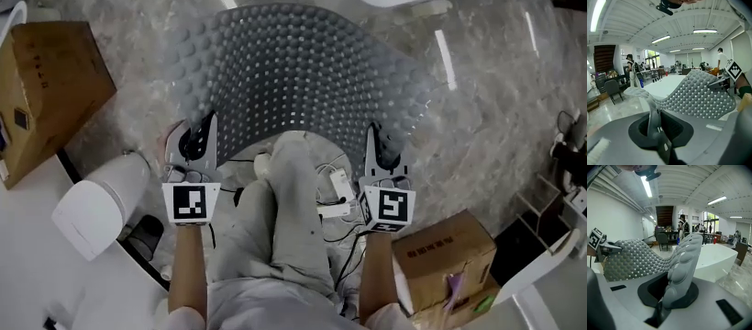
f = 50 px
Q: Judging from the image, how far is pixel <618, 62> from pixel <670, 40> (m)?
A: It's about 3.70 m.
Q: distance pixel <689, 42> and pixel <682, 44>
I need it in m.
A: 0.62 m or so.
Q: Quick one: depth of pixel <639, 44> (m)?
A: Estimated at 2.80 m.
